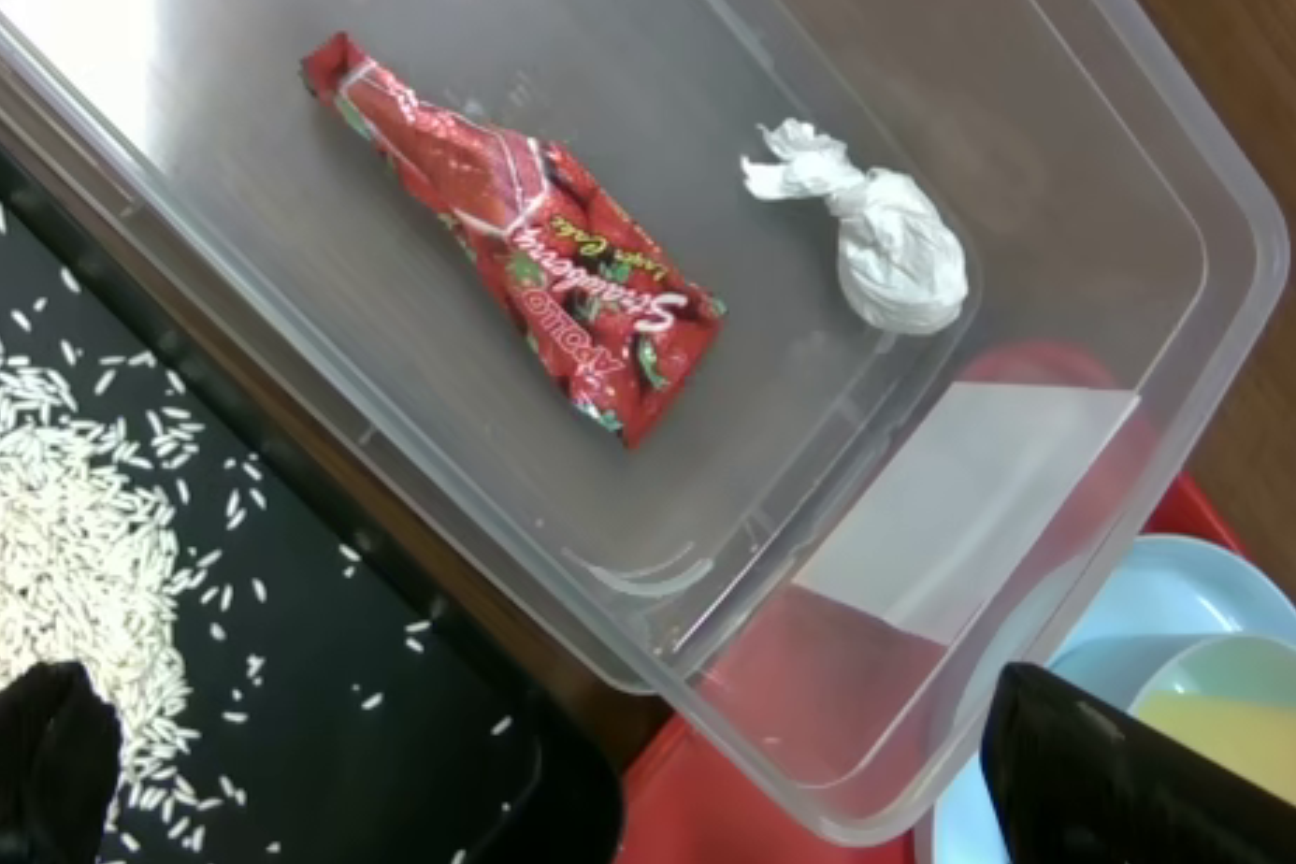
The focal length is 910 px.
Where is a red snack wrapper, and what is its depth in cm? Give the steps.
Location: (525, 231)
Edges: (335, 37), (680, 390)
Apparent size = sqrt((680 - 335)^2 + (390 - 37)^2) = 494 px
True size ≈ 13.6 cm
Depth = focal length * true size / apparent size = 910 * 13.6 / 494 = 25.1 cm
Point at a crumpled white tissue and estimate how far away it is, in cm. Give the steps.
Location: (873, 231)
Edges: (779, 126), (950, 320)
Apparent size = sqrt((950 - 779)^2 + (320 - 126)^2) = 259 px
True size ≈ 7.8 cm
Depth = focal length * true size / apparent size = 910 * 7.8 / 259 = 27.4 cm
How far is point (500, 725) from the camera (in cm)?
26.0
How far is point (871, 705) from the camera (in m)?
0.20
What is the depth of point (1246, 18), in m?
0.37
